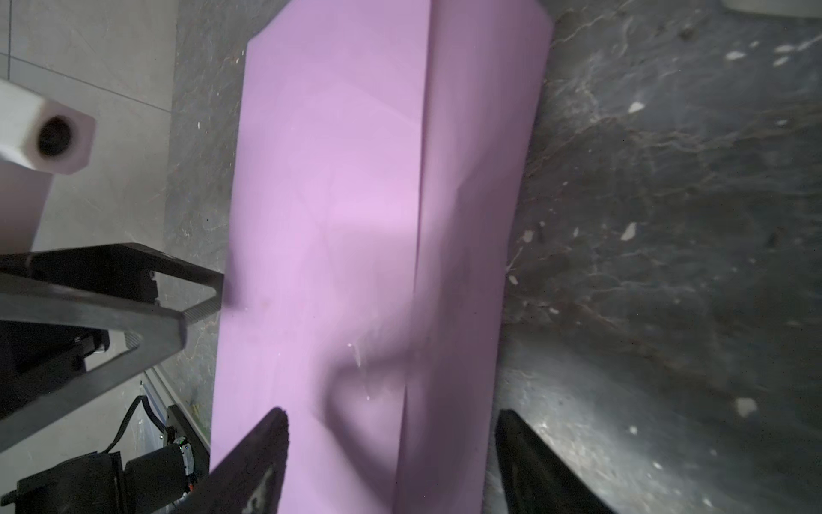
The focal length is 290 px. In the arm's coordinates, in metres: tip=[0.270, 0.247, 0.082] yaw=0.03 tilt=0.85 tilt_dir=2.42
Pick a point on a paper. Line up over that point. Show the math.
Paper: pixel (355, 177)
Where the gripper would land: (393, 420)
Error right in the picture ≈ -0.005 m
Error up in the picture ≈ 0.074 m
Picture right, in the arm's axes = (cos(yaw), sin(yaw)) = (cos(0.03), sin(0.03)) = (1.000, 0.030)
Picture up, in the arm's axes = (-sin(yaw), cos(yaw)) = (-0.030, 1.000)
Move = error right × picture right + error up × picture up = -0.005 × (1.000, 0.030) + 0.074 × (-0.030, 1.000) = (-0.007, 0.074) m
Target = tip + move = (0.270, 0.247) + (-0.007, 0.074) = (0.263, 0.321) m
Distance to move = √((-0.007)² + 0.074²) = 0.074 m
Lined up before the move (within 0.02 m)? 0.074 ≥ 0.02, so no
